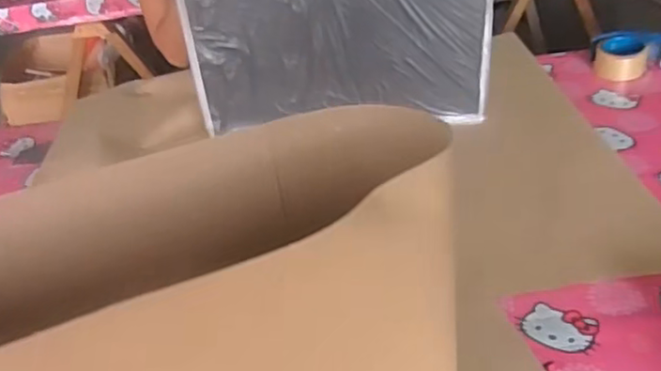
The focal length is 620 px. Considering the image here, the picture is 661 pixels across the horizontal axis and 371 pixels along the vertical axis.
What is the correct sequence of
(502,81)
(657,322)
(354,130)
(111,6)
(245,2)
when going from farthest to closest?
(111,6), (502,81), (245,2), (657,322), (354,130)

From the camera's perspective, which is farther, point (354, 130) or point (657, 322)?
point (657, 322)

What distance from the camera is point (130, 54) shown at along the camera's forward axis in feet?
8.673

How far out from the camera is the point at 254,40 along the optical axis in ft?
3.735

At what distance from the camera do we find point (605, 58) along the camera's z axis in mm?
1353

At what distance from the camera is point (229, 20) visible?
1.112m

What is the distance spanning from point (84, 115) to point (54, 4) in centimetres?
107.6

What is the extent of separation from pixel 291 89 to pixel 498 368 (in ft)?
2.106

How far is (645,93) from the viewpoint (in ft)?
4.218

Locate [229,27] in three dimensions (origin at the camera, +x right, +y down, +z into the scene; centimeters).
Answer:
(-18.5, -28.6, 112.0)

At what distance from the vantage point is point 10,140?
1.370 metres

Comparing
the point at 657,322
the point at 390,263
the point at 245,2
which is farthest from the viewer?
the point at 245,2

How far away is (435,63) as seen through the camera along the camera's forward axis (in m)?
1.159

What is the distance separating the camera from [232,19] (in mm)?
1112

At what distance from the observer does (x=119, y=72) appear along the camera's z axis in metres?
2.662

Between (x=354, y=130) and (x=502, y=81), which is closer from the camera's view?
(x=354, y=130)

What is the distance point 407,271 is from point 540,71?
1.181 metres

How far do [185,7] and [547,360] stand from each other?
822mm

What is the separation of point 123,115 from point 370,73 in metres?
0.604

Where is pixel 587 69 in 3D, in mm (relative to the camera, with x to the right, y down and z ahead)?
(559, -255, 1378)

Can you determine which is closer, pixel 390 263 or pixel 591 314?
pixel 390 263

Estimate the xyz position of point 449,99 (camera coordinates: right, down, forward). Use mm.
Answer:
(225, -166, 1198)

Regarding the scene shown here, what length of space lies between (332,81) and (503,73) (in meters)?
0.375
